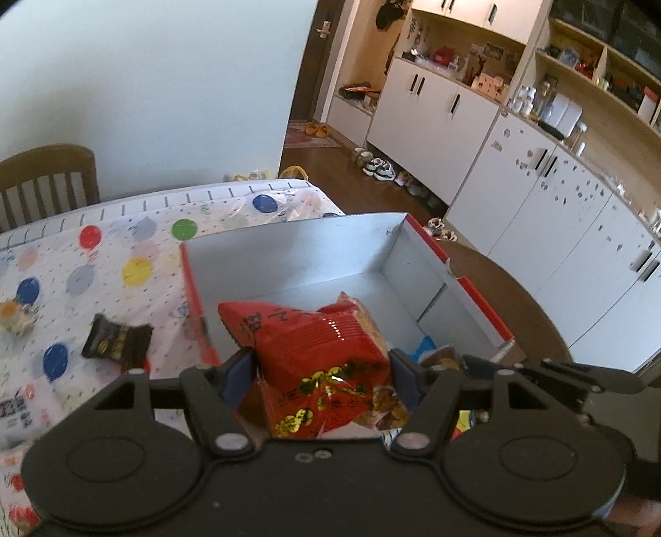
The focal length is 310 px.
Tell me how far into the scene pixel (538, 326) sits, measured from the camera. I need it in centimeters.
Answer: Approximately 45.0 cm.
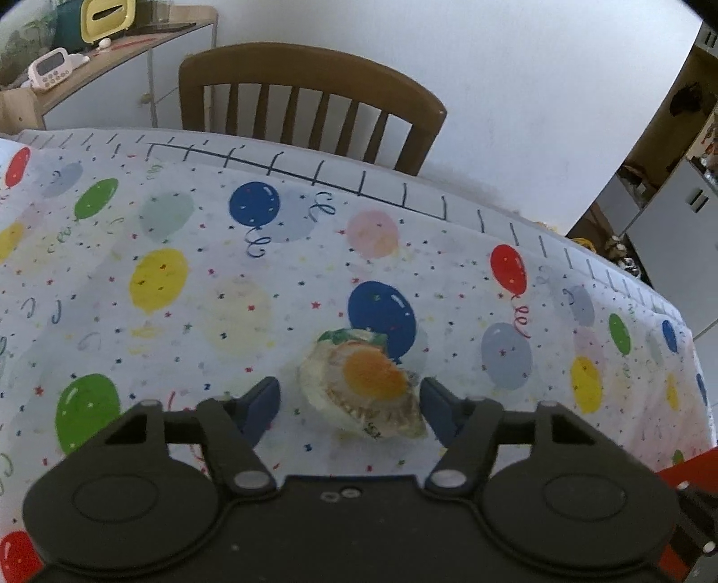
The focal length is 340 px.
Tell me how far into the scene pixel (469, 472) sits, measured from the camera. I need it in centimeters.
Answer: Approximately 6.1 cm.
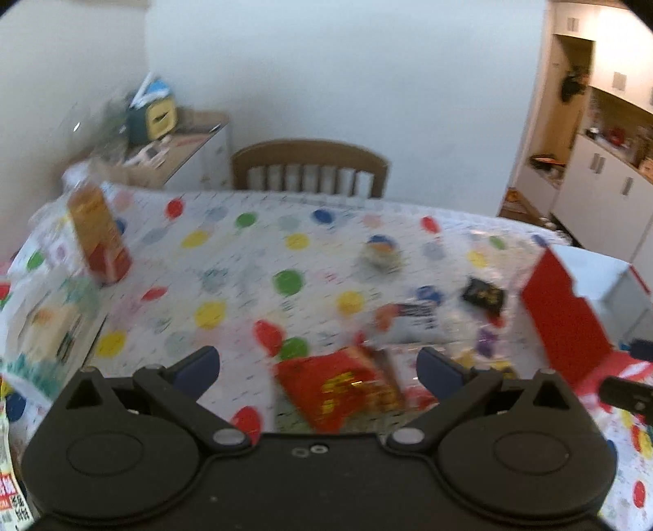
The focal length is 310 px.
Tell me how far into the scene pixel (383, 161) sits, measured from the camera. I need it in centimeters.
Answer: Approximately 80.5 cm.
